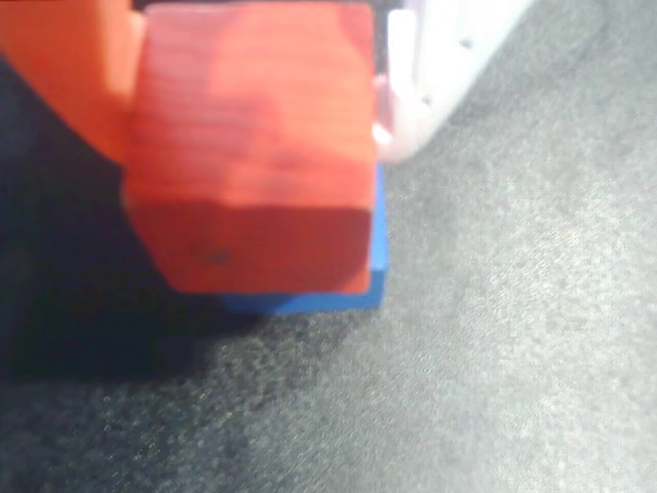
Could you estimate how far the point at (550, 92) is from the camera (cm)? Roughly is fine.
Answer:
Roughly 16 centimeters.
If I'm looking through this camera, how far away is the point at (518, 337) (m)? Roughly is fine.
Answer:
0.14 meters, roughly.
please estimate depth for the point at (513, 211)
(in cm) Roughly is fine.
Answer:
15 centimeters or so.
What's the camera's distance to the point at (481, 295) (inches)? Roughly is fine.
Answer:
Maybe 6 inches.
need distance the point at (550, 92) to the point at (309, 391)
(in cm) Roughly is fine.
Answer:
About 9 centimeters.
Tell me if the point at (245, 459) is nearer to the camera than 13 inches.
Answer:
Yes
